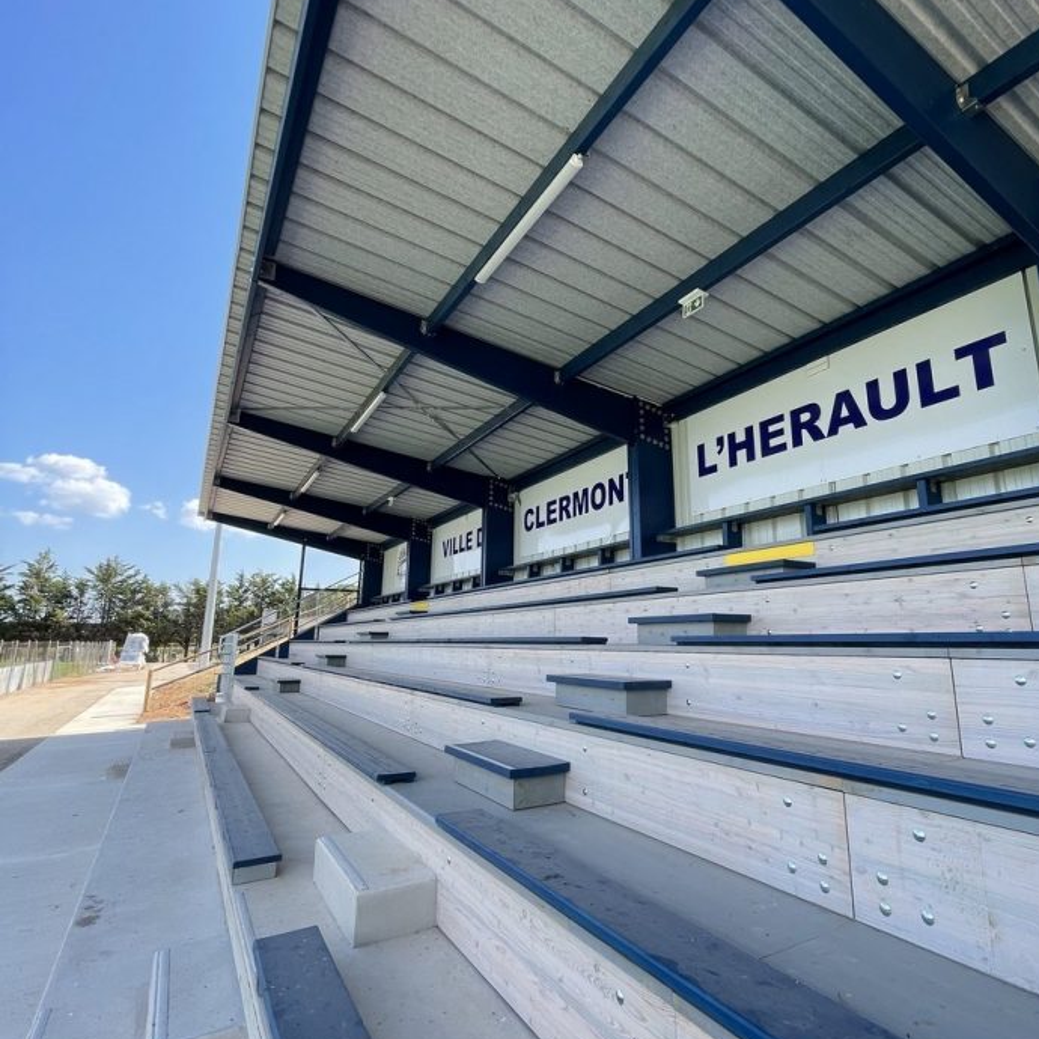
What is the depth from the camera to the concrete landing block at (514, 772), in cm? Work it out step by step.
Edges: (445, 755), (566, 787)
Physical span parallel to the image plane ≈ 33.6 cm
Span in pixels = √((566 − 445)² + (787 − 755)²) = 125 px
Focal length ≈ 600 px
Depth = focal length × physical span ÷ span in pixels = 600 × 33.6 ÷ 125 = 161.3 cm
